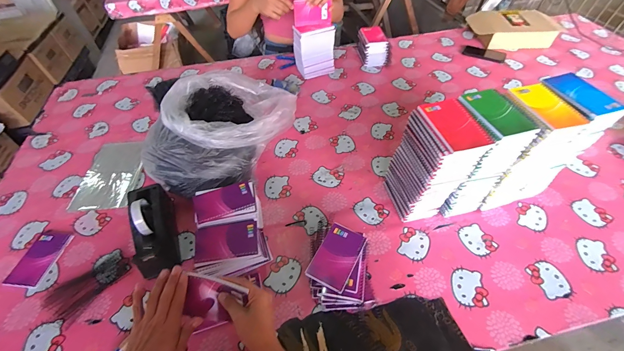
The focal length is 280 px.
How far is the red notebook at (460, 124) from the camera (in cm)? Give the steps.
Opposite edges: (418, 107), (494, 142)
Real span ≈ 15.7 cm
Span in pixels = √((494 - 418)² + (142 - 107)²) = 84 px
Distance = focal length · real span / span in pixels = 280 · 15.7 / 84 = 52.3 cm
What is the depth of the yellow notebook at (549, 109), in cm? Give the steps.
Opposite edges: (508, 89), (589, 121)
Real span ≈ 17.0 cm
Span in pixels = √((589 - 508)² + (121 - 89)²) = 87 px
Distance = focal length · real span / span in pixels = 280 · 17.0 / 87 = 54.7 cm
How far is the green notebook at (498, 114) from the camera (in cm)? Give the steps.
Opposite edges: (458, 98), (539, 128)
Real span ≈ 16.9 cm
Span in pixels = √((539 - 458)² + (128 - 98)²) = 86 px
Distance = focal length · real span / span in pixels = 280 · 16.9 / 86 = 55.0 cm
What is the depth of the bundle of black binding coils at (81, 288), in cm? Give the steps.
Opposite edges: (52, 314), (121, 251)
Real span ≈ 21.3 cm
Span in pixels = √((121 - 52)² + (314 - 251)²) = 93 px
Distance = focal length · real span / span in pixels = 280 · 21.3 / 93 = 64.1 cm
